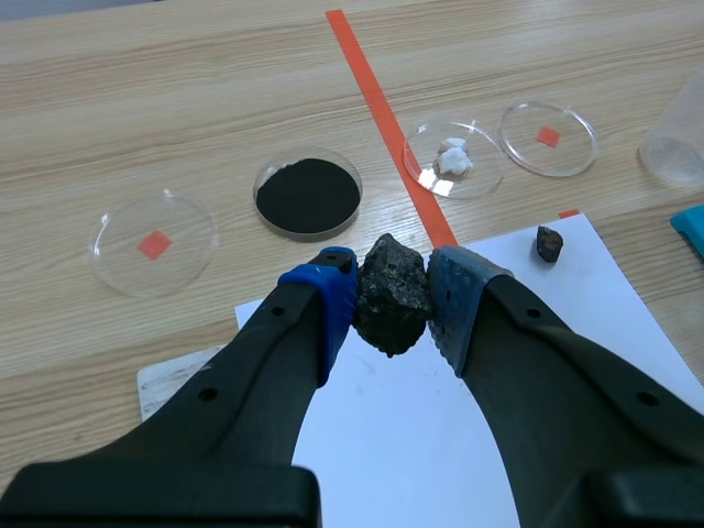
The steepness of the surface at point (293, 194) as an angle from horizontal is 2°.
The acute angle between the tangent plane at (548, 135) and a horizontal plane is 0°.
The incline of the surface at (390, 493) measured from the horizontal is 1°.
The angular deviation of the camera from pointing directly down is 29°.
